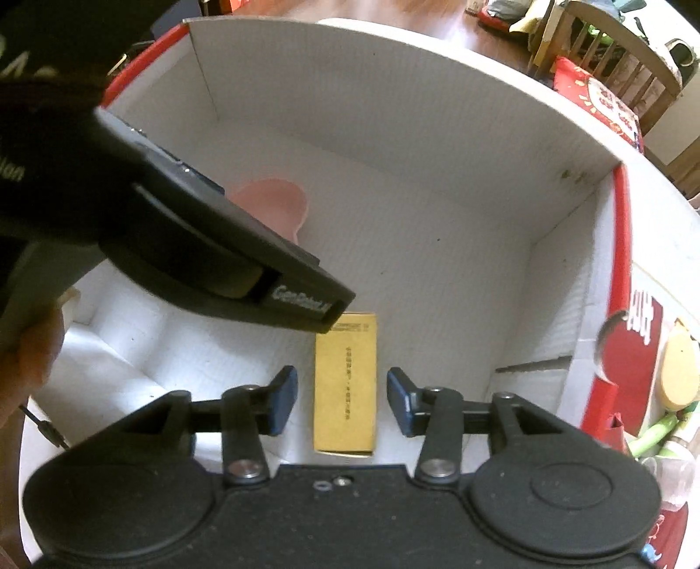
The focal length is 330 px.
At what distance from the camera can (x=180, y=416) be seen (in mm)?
75

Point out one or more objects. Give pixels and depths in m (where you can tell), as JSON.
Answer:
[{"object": "chair", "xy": [613, 48]}, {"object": "dish", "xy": [276, 204], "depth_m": 0.193}, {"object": "small yellow box", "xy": [347, 385], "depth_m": 0.146}]

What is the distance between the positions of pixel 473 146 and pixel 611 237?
0.097 meters

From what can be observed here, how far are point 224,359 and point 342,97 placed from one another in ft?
0.592

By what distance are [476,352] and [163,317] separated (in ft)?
0.671

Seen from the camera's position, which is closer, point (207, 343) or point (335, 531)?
point (335, 531)

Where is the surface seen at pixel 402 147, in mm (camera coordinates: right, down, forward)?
(39, -101, 199)

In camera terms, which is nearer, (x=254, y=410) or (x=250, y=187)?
(x=254, y=410)

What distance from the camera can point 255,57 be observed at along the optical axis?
0.550 ft

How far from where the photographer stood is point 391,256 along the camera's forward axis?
207 mm

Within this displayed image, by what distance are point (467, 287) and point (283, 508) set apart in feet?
0.610

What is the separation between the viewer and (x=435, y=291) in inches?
7.94

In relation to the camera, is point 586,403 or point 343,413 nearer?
point 586,403

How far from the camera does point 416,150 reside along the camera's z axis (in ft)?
0.644

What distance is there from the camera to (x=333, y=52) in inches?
5.88

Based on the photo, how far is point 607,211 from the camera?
4.99 inches

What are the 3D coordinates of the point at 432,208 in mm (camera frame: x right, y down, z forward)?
(62, -64, 217)

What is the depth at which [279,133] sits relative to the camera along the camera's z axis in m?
0.232
